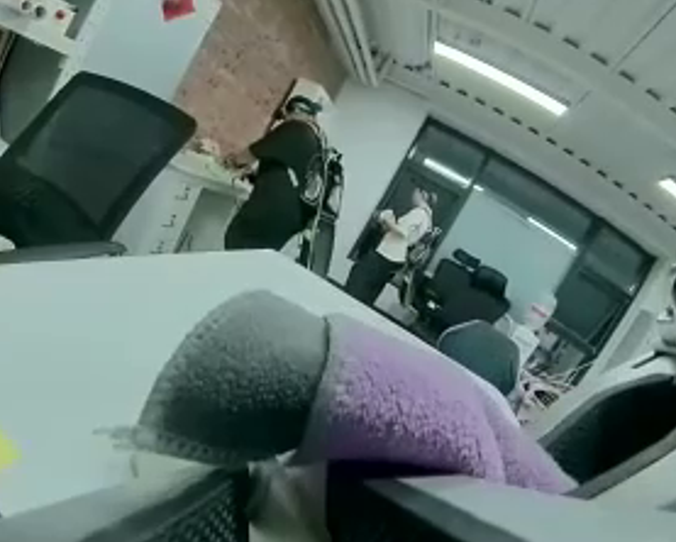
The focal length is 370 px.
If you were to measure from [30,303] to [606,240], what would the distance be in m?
5.691

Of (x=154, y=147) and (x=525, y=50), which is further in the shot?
(x=525, y=50)

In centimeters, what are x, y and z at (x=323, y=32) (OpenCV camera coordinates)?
(-10.3, -250.6, 352.4)

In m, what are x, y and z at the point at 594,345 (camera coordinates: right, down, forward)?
(3.499, 0.983, 4.558)

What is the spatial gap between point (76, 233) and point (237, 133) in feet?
9.147

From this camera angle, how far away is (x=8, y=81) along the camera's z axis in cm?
109.2

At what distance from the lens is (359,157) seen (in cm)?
475.7

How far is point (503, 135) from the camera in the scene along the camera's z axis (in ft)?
14.413

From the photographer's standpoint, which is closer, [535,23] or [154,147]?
[154,147]

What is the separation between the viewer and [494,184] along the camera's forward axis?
464.8cm

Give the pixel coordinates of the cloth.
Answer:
[394, 391]

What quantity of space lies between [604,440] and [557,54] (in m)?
3.275

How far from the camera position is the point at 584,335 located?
15.054 feet

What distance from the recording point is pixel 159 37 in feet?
4.089

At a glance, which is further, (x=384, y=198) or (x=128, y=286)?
(x=384, y=198)

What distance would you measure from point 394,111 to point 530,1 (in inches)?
98.74

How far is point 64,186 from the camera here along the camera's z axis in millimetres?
741

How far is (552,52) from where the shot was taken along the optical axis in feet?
7.996
